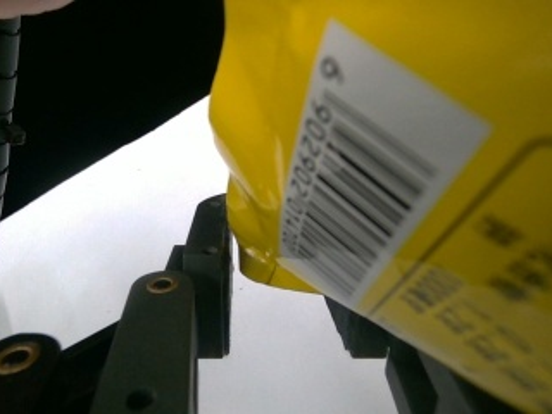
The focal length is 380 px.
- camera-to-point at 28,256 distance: 31.3 centimetres
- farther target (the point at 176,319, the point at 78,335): The point at 78,335
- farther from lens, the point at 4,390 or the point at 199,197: The point at 199,197
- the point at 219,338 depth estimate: 10.0 centimetres
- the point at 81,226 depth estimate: 32.4 centimetres
